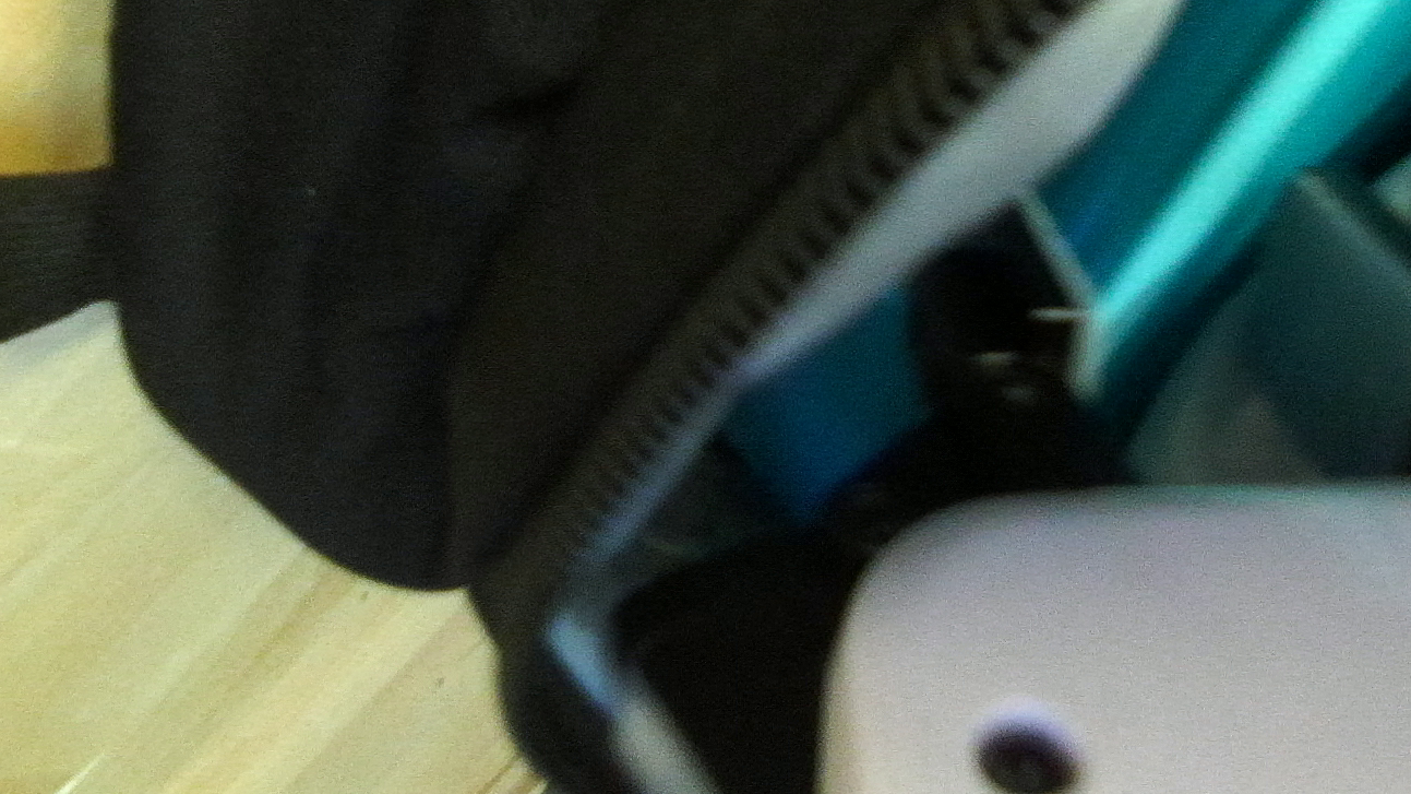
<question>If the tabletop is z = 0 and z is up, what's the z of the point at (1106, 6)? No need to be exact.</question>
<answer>98 millimeters</answer>
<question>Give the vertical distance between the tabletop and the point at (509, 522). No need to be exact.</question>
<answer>78 millimeters</answer>
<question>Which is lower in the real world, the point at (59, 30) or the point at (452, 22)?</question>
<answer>The point at (59, 30)</answer>
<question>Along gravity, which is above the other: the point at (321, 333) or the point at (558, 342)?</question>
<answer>The point at (558, 342)</answer>
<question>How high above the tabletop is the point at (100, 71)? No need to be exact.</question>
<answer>0 millimeters</answer>
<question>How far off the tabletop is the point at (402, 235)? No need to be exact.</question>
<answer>24 millimeters</answer>
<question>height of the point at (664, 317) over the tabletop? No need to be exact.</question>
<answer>81 millimeters</answer>
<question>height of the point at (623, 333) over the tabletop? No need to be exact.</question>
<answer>78 millimeters</answer>
